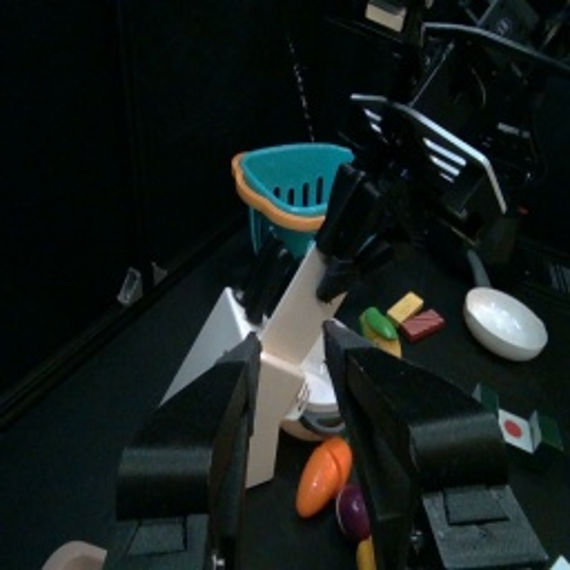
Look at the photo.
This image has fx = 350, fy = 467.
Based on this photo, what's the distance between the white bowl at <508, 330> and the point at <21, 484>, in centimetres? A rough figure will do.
~66 centimetres
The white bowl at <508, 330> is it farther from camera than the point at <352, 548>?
Yes
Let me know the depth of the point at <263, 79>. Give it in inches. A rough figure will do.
~28 inches
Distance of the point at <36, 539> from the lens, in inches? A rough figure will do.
~12 inches
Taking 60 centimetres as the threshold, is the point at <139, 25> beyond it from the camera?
No
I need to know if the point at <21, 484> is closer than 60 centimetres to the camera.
Yes
